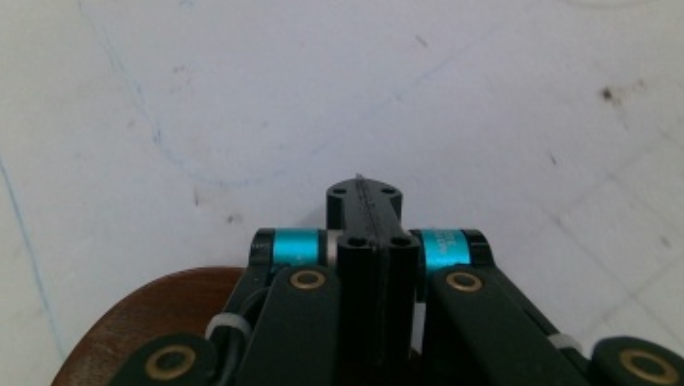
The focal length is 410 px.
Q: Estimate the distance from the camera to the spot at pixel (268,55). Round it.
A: Somewhere near 15 centimeters.
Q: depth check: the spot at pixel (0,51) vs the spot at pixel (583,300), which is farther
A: The more distant is the spot at pixel (0,51).
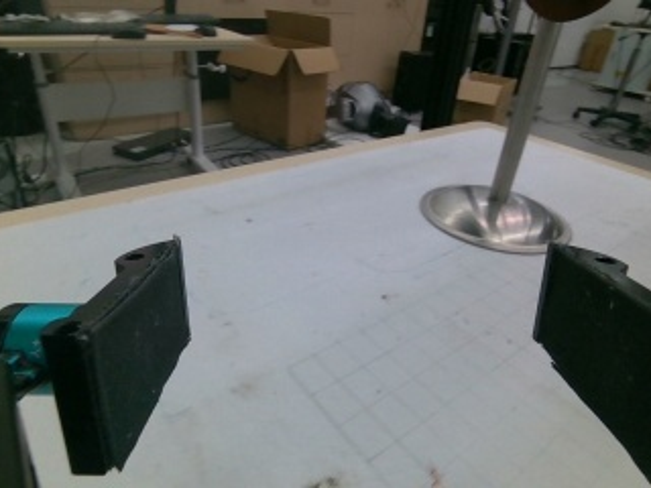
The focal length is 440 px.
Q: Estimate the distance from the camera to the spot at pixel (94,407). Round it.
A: Somewhere near 6 centimeters.
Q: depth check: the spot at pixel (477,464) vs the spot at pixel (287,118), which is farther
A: The more distant is the spot at pixel (287,118).
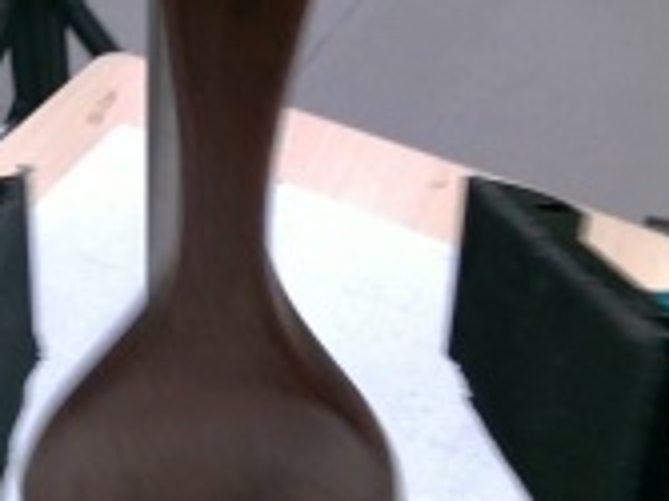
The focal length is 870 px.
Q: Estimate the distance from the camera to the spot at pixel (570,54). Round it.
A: Somewhere near 203 centimeters.
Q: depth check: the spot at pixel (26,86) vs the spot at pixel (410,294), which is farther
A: The more distant is the spot at pixel (26,86).
